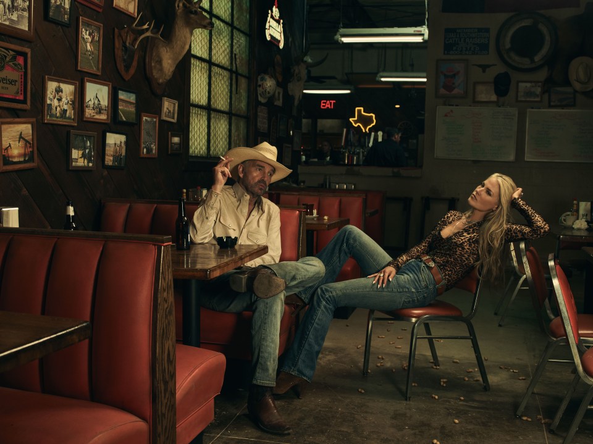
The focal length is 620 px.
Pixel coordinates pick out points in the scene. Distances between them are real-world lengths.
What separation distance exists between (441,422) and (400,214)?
5706 millimetres

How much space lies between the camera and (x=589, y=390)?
2.55 metres

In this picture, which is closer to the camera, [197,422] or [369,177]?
[197,422]

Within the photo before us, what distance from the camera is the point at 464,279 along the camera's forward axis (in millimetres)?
3484

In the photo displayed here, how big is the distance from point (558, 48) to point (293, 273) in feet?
20.6

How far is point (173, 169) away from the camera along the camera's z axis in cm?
515

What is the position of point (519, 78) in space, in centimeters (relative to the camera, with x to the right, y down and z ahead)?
(289, -186, 803)

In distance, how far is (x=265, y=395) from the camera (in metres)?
2.89

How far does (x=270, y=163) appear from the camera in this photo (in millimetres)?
3502

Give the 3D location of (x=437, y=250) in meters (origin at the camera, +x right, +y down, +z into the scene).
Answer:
(0.80, 0.16, 3.50)

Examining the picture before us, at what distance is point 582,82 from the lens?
25.8 ft

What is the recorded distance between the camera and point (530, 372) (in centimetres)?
380

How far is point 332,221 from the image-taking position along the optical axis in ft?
15.1

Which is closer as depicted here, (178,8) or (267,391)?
(267,391)

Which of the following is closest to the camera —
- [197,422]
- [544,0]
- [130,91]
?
[197,422]

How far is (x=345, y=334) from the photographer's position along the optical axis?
15.1 ft

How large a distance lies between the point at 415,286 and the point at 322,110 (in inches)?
530

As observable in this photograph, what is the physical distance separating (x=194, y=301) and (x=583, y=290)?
5185mm

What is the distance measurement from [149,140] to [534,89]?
5.45 metres

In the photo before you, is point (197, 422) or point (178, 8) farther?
point (178, 8)

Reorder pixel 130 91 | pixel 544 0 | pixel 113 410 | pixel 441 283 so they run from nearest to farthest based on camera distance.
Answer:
pixel 113 410 < pixel 441 283 < pixel 130 91 < pixel 544 0

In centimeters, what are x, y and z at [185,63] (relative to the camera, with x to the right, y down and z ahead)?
(-95, -135, 524)

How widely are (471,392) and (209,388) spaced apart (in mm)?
1751
